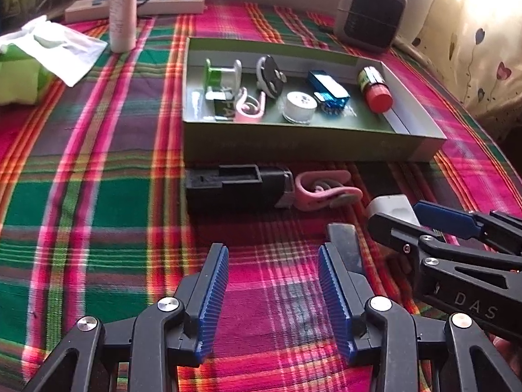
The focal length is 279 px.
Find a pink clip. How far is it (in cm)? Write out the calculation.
Pixel: (326, 190)
Endpoints: (323, 170), (328, 207)
Size in the image = √((328 − 323)² + (207 − 170)²) = 37 px
Actual size ≈ 2.6 cm
Distance from the camera = focal length × actual size / size in the image = 279 × 2.6 / 37 = 19.6 cm
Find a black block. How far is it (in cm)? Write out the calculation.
Pixel: (236, 185)
Endpoints: (185, 190), (294, 186)
Size in the image = √((294 − 185)² + (190 − 186)²) = 109 px
Actual size ≈ 6.5 cm
Distance from the camera = focal length × actual size / size in the image = 279 × 6.5 / 109 = 16.6 cm
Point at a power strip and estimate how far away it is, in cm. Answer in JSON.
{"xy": [173, 5], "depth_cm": 38.4}
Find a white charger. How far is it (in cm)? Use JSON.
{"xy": [392, 208], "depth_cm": 17.6}
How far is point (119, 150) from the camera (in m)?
0.184
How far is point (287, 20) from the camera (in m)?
0.473
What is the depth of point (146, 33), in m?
0.326
